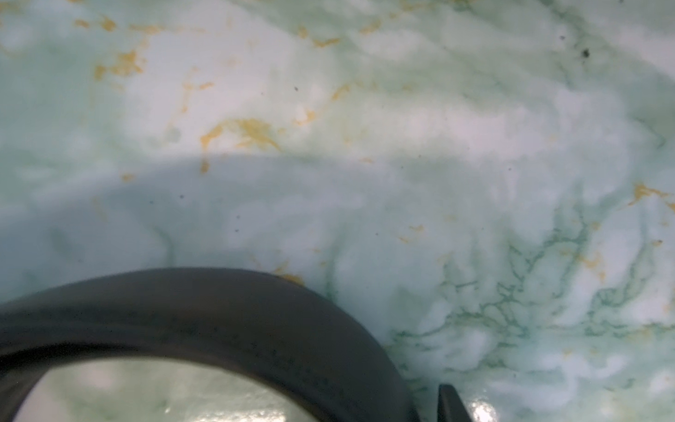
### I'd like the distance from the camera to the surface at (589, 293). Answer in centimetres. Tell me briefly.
Around 9.1 cm.

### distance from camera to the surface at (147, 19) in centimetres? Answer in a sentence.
It's about 10.4 cm away.

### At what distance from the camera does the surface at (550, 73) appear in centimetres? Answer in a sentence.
Its depth is about 9.3 cm.

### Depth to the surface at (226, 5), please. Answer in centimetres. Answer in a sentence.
The surface at (226, 5) sits about 10.2 cm away.

